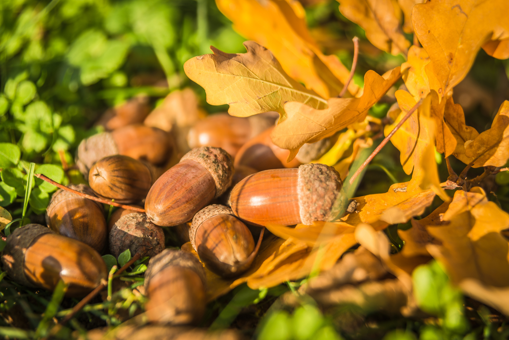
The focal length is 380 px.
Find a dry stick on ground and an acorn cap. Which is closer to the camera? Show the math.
Dry stick on ground: at (87, 196), depth ≈ 11.2 cm
Acorn cap: at (173, 261), depth ≈ 9.1 cm
Comparison: 9.1 < 11.2
Closer: acorn cap
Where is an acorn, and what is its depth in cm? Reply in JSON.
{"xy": [289, 196], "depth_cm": 10.3}
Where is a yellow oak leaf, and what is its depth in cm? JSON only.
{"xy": [248, 81], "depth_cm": 10.7}
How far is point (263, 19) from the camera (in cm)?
13.3
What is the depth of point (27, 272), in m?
0.095
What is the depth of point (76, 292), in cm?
9.4
